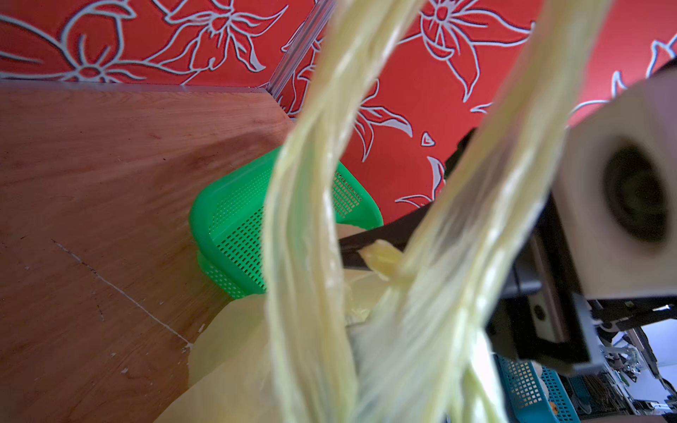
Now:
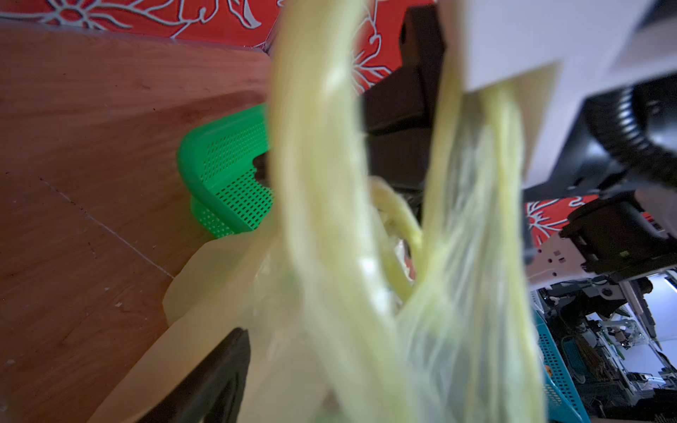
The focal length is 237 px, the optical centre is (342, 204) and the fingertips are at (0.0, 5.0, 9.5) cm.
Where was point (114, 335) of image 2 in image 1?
[120, 405]
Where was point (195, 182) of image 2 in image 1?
[203, 238]
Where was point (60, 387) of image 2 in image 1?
out of view
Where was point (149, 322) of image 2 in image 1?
[155, 387]
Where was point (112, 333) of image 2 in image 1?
[118, 404]
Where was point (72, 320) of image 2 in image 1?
[78, 392]
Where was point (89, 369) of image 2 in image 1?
out of view
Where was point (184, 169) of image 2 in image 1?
[195, 225]
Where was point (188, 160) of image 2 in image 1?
[199, 216]
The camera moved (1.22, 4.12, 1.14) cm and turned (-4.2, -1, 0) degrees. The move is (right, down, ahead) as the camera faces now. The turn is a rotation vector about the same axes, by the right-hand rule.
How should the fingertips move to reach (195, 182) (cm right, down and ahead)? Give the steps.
In image 1: (203, 238)
Lens distortion: small
Corrected for the turn = (203, 238) rotated by (4.2, 1, 0) degrees = (210, 220)
Parallax in y = 220 − 182 = 38 px
Pixels from centre = 220 − 204 = 16 px
Depth = (focal length × move down − pixels from centre × move ahead) / parallax = (237 × 4.12 − 16 × 1.14) / 38 = (976.44 − 18.24) / 38 = 958.2 / 38 = 25.2 cm
Right of the camera ≈ -15.7 cm
Down from the camera ≈ -2.2 cm
From the fingertips = (right, down, depth) − fingertips = (-15.7, -2.2, 25.2) − (0.0, 5.0, 9.5) = (-15.7, -7.2, 15.7) cm
Between the fingers? no
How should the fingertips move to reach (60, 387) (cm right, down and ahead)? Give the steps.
In image 1: out of view, so can't triangulate
Depth by eye ≈ 18.5 cm
Right of the camera ≈ -22.0 cm
Down from the camera ≈ 13.4 cm
From the fingertips = (right, down, depth) − fingertips = (-22.0, 13.4, 18.5) − (0.0, 5.0, 9.5) = (-22.0, 8.4, 9.0) cm
Between the fingers? no
